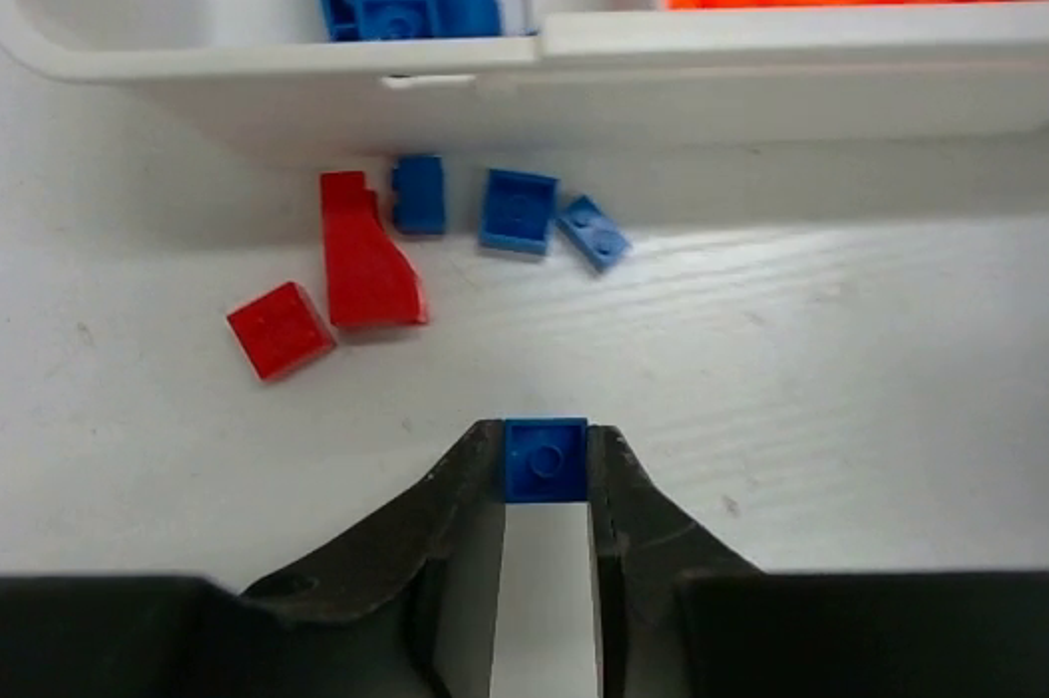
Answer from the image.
Left or right: which way does the small blue square brick at (x=542, y=446) travel to reach the red lego at (x=281, y=335) in this shot?
Answer: left
Is the small blue square brick at (x=542, y=446) down or up from the red lego at (x=281, y=335), going by the image?
Answer: down
Do you think the red lego at (x=281, y=335) is too wide for the gripper fingers if they open to 3 centimetres? Write 1 for yes and 0 for no.
Answer: 0
